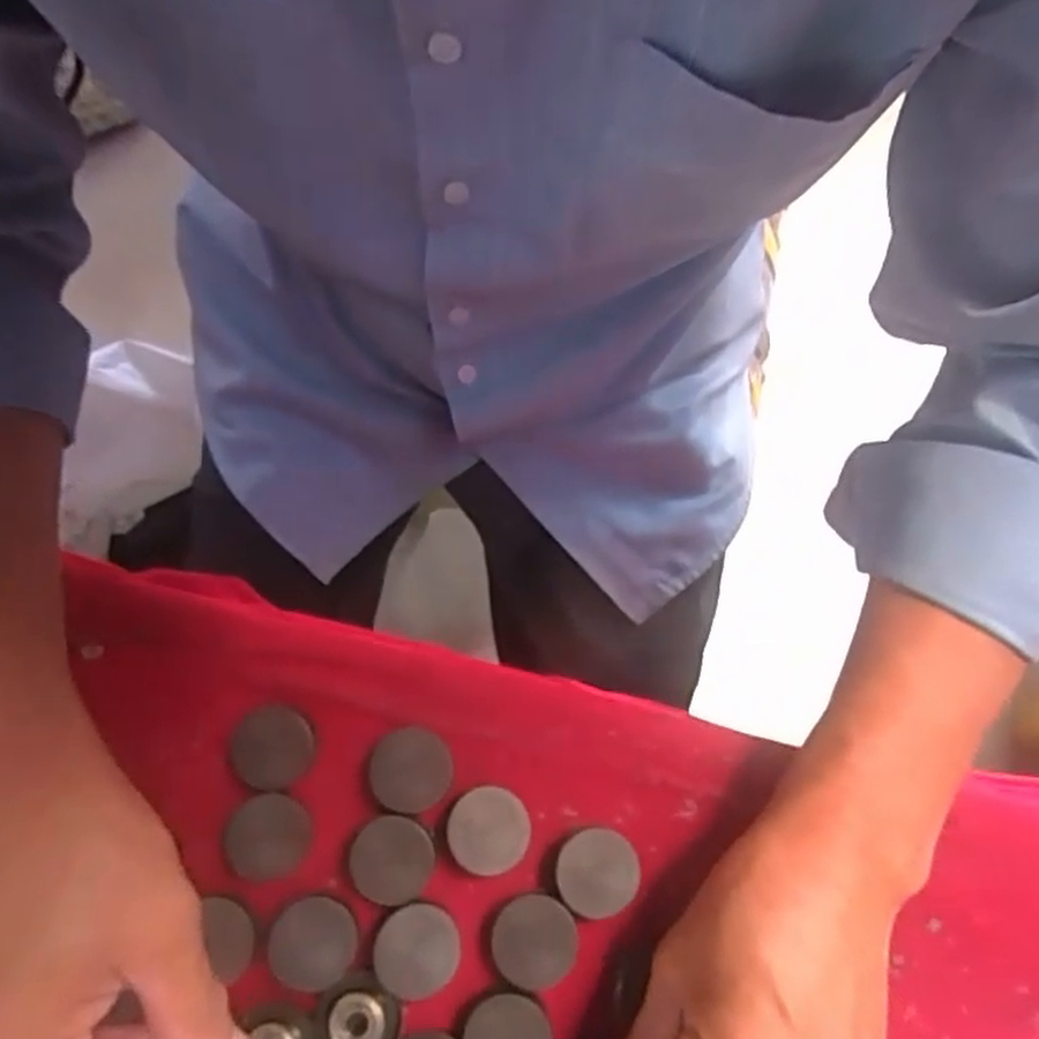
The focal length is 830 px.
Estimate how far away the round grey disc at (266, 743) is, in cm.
34.3
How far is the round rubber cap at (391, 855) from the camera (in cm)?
32.8
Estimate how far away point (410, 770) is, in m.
0.329
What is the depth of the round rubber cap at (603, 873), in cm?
32.5
